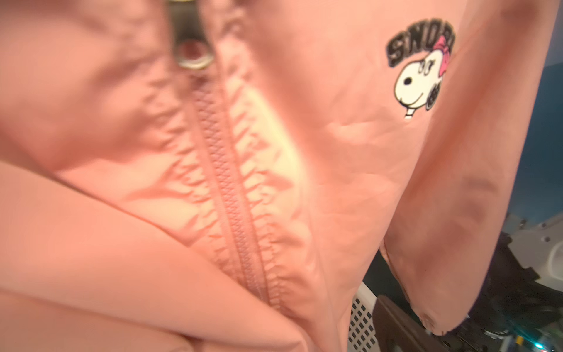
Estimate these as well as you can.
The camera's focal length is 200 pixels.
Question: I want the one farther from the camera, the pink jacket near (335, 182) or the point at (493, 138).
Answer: The point at (493, 138) lies farther out.

